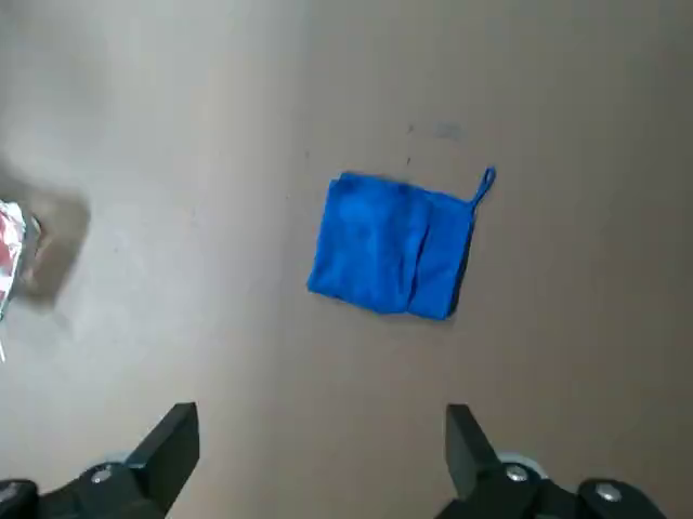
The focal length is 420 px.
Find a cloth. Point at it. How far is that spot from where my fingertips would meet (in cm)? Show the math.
Where the fingertips would meet: at (324, 408), depth ≈ 15.6 cm
Cloth: at (393, 240), depth ≈ 48.1 cm
Ahead = object depth - fingertip depth = 48.1 - 15.6 = 32.5 cm
Right of the fingertips ≈ 6.1 cm
Down from the fingertips ≈ -7.8 cm
Distance = √(ahead² + right² + down²) = √(32.5² + 6.1² + (-7.8)²) = 34.0 cm
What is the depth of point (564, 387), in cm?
50.2
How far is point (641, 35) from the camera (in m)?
0.450
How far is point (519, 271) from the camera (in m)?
0.489
